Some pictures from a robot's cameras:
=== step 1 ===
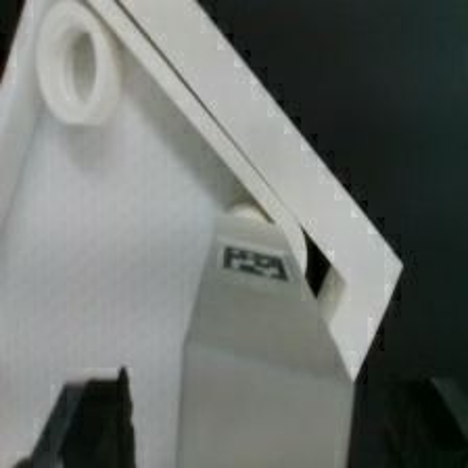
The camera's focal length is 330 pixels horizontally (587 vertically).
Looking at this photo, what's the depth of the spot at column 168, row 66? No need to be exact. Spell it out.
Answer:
Six inches
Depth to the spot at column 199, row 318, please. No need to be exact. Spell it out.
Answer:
Three inches
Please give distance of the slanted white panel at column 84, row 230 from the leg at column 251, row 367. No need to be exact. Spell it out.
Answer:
Six inches
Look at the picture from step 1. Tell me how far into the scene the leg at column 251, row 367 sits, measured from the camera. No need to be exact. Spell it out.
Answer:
Two inches
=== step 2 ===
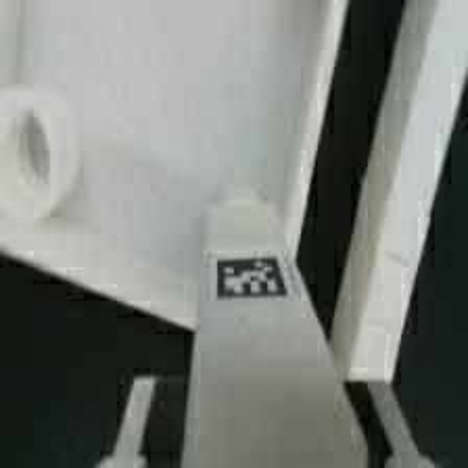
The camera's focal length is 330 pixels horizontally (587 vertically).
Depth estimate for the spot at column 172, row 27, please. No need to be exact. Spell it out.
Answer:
Seven inches
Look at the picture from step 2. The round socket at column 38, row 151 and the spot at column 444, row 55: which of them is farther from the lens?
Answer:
The round socket at column 38, row 151
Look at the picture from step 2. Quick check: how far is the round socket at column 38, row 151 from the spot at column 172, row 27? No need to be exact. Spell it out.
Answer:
Three inches
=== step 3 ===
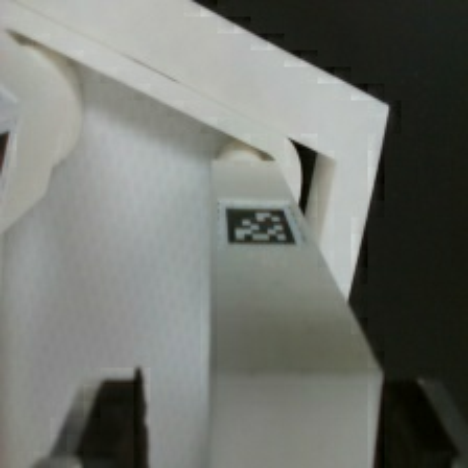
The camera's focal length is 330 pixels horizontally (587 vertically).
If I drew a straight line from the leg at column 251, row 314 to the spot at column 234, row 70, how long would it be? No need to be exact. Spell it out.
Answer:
Four inches
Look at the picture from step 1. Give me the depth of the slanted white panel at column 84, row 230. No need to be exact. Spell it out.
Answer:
Eight inches
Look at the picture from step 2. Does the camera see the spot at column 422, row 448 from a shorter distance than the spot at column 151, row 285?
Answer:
No
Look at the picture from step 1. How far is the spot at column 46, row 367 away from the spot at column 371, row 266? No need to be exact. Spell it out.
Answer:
Seven inches
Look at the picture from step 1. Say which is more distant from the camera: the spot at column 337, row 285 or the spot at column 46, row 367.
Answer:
The spot at column 46, row 367
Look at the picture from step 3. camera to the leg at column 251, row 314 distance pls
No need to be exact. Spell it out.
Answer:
Three inches
